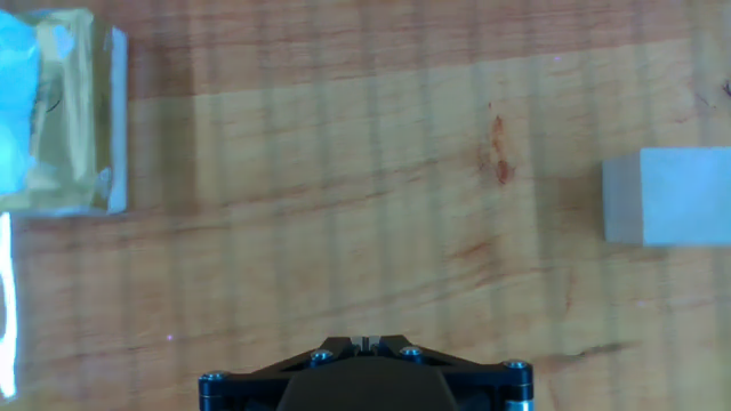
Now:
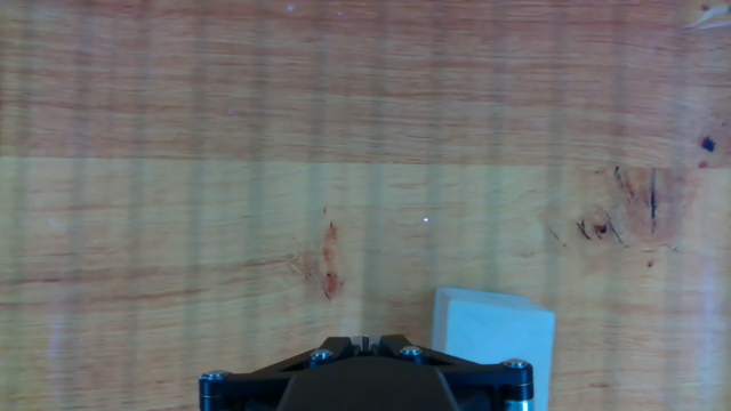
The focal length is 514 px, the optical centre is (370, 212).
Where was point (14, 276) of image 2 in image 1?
[222, 200]
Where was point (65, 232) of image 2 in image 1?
[262, 155]
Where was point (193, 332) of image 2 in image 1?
[386, 228]
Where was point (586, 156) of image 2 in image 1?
[722, 25]
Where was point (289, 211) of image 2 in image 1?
[457, 111]
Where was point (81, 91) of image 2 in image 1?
[259, 29]
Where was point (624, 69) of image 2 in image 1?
out of view
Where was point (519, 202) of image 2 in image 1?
[667, 74]
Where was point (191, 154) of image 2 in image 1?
[363, 72]
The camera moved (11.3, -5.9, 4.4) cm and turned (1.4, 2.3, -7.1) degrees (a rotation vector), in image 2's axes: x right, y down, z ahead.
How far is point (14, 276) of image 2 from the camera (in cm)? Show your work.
Same point in image 1: (222, 200)
Lens distortion: small
Without the rotation = (222, 200) rotated by (-1.4, -2.3, 7.1) degrees = (201, 193)
Shift in x = 201 − 14 = 187 px
Pixels from centre = 201 − 370 = -169 px
Depth = (focal length × move right − pixels from centre × move ahead) / shift = (514 × 11.3 − (-169) × 4.4) / 187 = (5808.2 − (-743.6)) / 187 = 6551.8 / 187 = 35.0 cm
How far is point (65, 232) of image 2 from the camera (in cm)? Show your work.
Same point in image 1: (262, 155)
Lens distortion: small
Without the rotation = (262, 155) rotated by (-1.4, -2.3, 7.1) degrees = (248, 153)
Shift in x = 248 − 65 = 183 px
Pixels from centre = 248 − 370 = -122 px
Depth = (focal length × move right − pixels from centre × move ahead) / shift = (514 × 11.3 − (-122) × 4.4) / 183 = (5808.2 − (-536.8)) / 183 = 6345 / 183 = 34.7 cm
